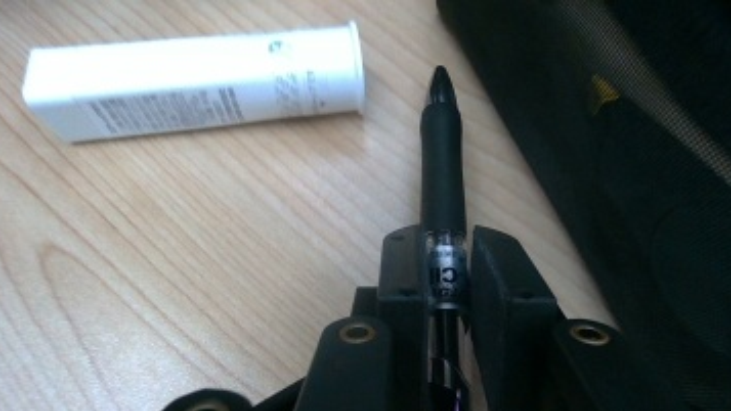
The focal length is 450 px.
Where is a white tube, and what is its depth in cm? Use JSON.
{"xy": [193, 80], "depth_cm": 12.0}
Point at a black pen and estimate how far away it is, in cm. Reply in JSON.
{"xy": [441, 154], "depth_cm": 11.3}
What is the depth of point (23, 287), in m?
0.112
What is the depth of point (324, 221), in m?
0.128
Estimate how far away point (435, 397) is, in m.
0.085
